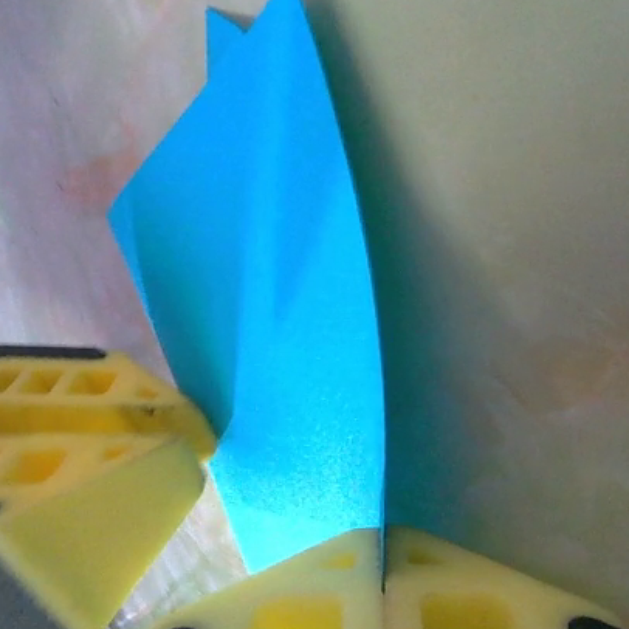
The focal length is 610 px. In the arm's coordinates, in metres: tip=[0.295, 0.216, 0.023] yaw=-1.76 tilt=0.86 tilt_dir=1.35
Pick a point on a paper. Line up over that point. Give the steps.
Paper: pixel (287, 335)
Spot straight below the gripper: (430, 521)
Offset right in the image ≈ -0.030 m
Offset up in the image ≈ 0.026 m
Image right, in the arm's axes = (cos(yaw), sin(yaw)) = (cos(-1.76), sin(-1.76)) = (-0.188, -0.982)
Image up, in the arm's axes = (-sin(yaw), cos(yaw)) = (0.982, -0.188)
Move = offset right × image right + offset up × image up = -0.030 × (-0.188, -0.982) + 0.026 × (0.982, -0.188) = (0.031, 0.025) m
Goal = tip + move = (0.295, 0.216) + (0.031, 0.025) = (0.326, 0.241) m
Length of the move = √(0.031² + 0.025²) = 0.040 m
Lined up already (within 0.02 m)? 0.040 ≥ 0.02, so no
